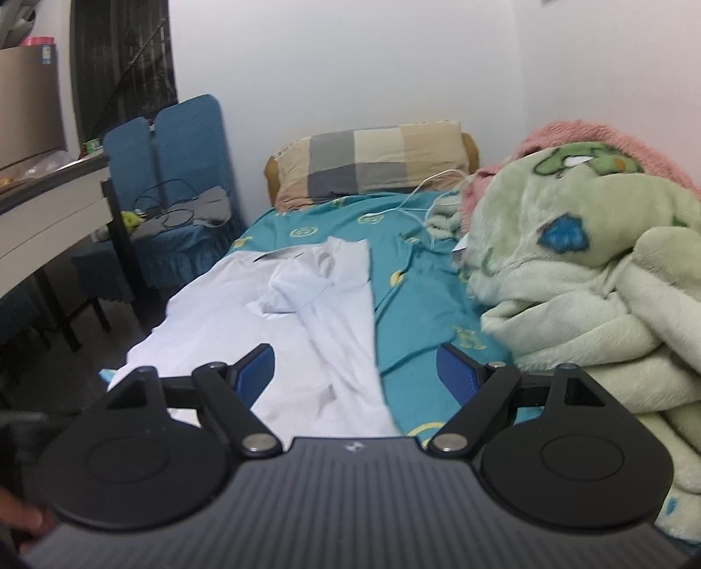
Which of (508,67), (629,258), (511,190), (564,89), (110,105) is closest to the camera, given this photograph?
(629,258)

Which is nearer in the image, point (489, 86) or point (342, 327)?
point (342, 327)

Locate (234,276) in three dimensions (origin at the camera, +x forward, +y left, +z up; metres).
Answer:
(0.676, 0.265, -0.011)

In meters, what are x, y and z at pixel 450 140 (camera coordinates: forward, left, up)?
(1.112, -0.349, 0.487)

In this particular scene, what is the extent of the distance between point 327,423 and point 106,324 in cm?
154.8

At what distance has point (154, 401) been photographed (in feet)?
0.210

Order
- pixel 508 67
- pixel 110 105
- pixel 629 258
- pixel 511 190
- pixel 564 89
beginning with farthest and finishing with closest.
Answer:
pixel 110 105
pixel 508 67
pixel 564 89
pixel 511 190
pixel 629 258

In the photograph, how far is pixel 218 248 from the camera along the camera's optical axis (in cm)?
118.5

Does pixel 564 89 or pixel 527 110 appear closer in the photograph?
pixel 564 89

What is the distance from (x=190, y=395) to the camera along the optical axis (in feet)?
0.262

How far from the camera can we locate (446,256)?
2.347 ft

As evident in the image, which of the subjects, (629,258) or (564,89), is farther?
(564,89)

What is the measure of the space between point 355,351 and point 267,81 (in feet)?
4.194

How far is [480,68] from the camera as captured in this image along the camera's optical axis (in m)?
1.111

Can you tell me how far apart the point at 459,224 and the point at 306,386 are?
511mm

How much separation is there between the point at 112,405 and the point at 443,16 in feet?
5.002

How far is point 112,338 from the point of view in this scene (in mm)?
1228

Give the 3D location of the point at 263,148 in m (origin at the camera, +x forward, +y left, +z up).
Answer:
(1.344, 0.418, 0.549)

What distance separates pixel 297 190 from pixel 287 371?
2.712 feet

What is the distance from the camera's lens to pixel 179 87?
1.219 meters

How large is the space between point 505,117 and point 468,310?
3.578ft

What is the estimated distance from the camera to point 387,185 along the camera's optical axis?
1.064m

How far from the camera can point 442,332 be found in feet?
1.536
